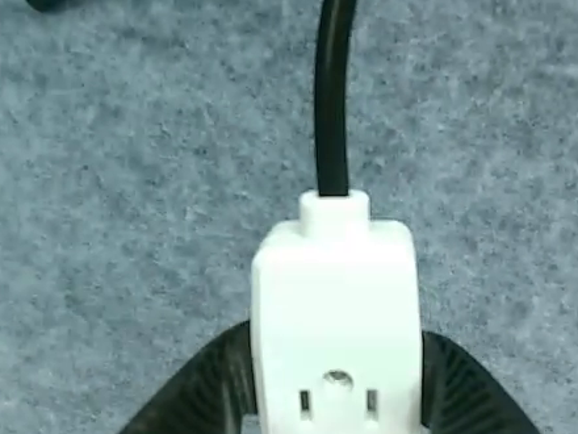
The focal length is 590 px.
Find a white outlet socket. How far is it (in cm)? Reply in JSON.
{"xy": [335, 321], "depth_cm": 11.1}
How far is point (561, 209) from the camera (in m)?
0.156
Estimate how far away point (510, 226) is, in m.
0.159
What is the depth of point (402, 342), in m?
0.113
